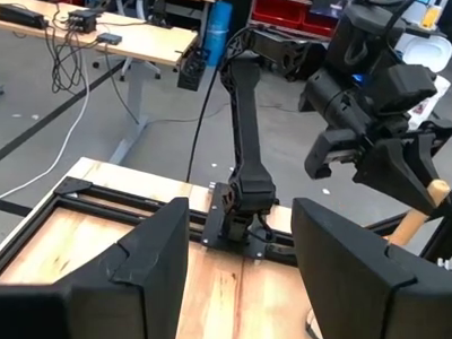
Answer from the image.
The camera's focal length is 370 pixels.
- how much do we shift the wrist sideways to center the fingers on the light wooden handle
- 199 millimeters right
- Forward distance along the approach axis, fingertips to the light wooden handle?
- 206 millimeters
